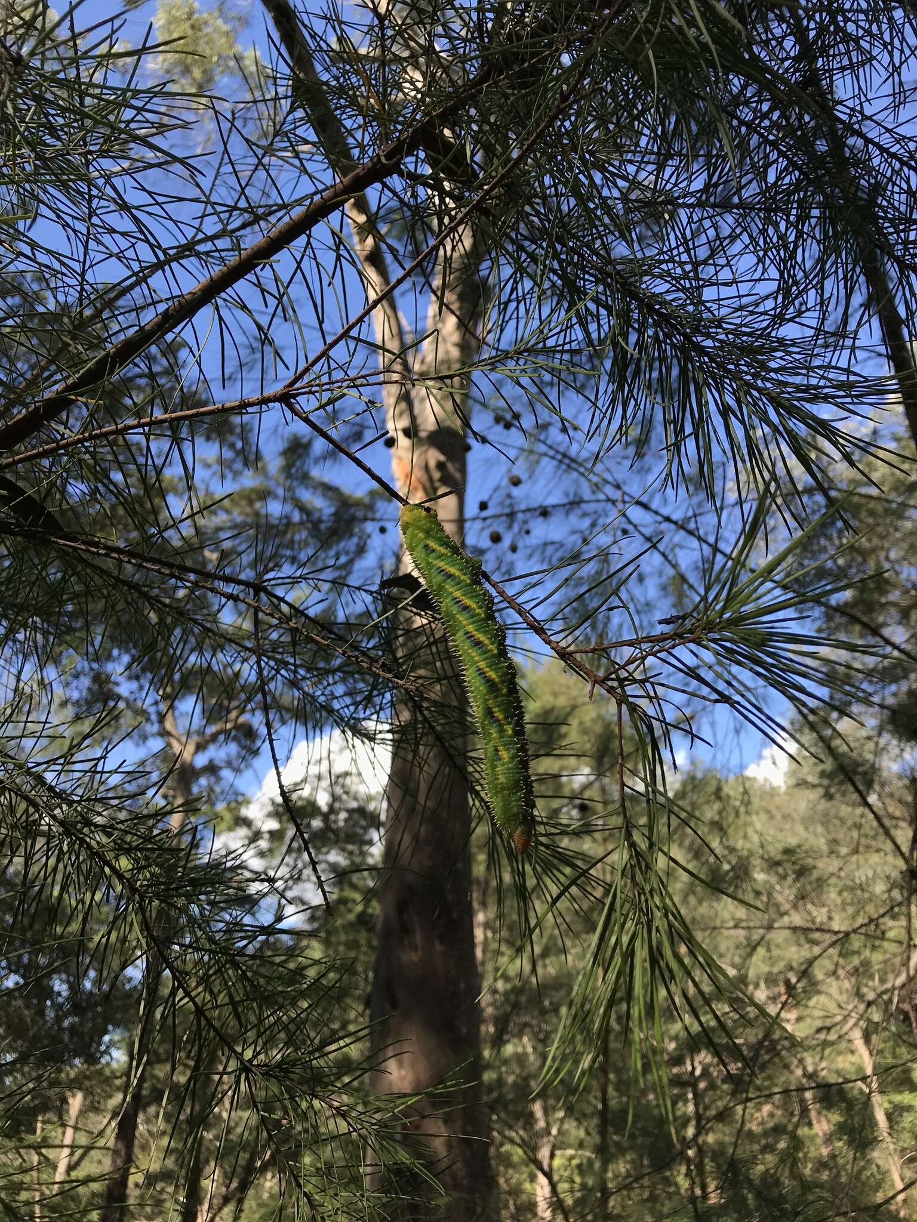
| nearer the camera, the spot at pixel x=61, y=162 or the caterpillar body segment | The caterpillar body segment |
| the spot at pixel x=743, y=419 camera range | 0.428 meters |
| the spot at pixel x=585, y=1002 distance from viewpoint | 0.334 meters |
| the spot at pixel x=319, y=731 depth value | 0.491 meters |
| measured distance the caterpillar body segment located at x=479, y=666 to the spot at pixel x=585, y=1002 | 0.105 meters |
